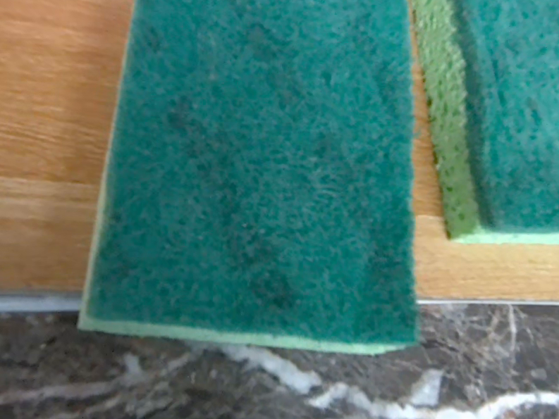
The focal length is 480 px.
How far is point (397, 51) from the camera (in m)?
0.123
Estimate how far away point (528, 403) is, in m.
0.150
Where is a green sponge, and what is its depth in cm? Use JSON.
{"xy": [254, 210], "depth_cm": 9.8}
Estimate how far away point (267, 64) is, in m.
0.108
